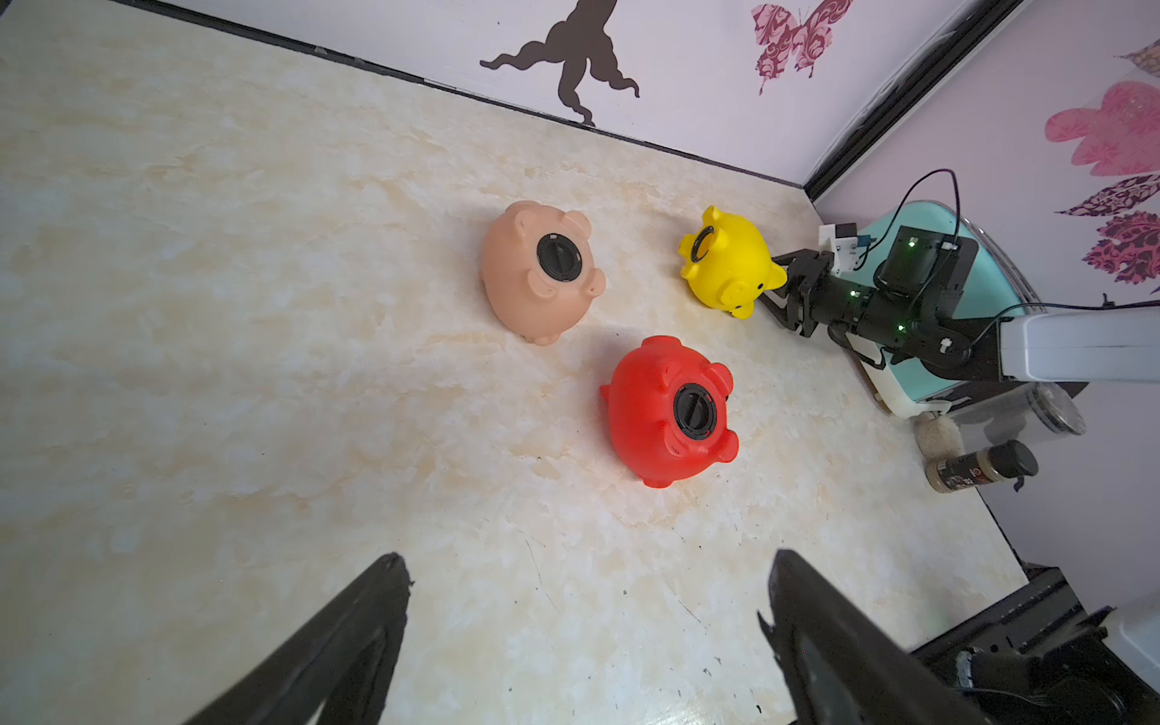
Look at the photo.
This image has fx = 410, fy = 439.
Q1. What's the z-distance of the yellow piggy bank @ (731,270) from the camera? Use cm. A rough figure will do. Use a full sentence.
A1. Along the camera's viewing axis, the yellow piggy bank @ (731,270) is 47 cm out.

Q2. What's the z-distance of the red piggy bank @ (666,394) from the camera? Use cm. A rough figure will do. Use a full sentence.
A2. Along the camera's viewing axis, the red piggy bank @ (666,394) is 32 cm out.

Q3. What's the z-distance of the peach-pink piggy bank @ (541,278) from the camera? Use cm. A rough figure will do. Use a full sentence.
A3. Along the camera's viewing axis, the peach-pink piggy bank @ (541,278) is 33 cm out.

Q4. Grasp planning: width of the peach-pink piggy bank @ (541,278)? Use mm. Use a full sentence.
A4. The breadth of the peach-pink piggy bank @ (541,278) is about 108 mm.

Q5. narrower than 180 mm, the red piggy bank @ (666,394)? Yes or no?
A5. Yes

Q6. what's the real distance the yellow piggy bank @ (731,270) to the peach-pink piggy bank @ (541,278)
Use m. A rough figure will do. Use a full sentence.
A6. The real-world distance between the yellow piggy bank @ (731,270) and the peach-pink piggy bank @ (541,278) is approximately 0.24 m.

